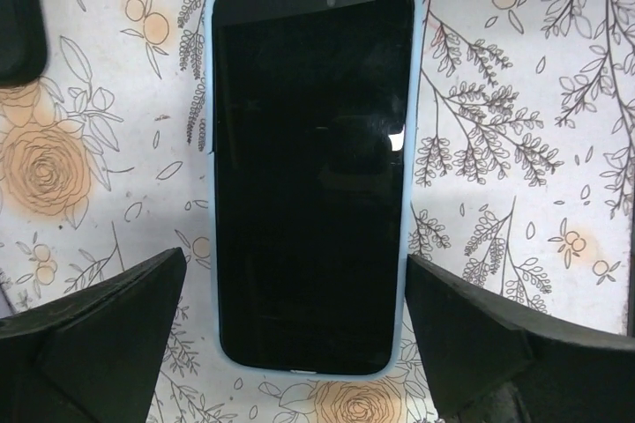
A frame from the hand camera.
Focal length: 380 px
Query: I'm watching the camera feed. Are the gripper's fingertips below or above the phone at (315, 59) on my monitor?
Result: Below
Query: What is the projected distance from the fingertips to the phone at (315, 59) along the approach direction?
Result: 0.045 meters
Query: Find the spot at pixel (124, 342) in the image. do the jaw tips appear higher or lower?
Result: Higher
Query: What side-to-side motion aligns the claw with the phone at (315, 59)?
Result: Right 0.009 meters
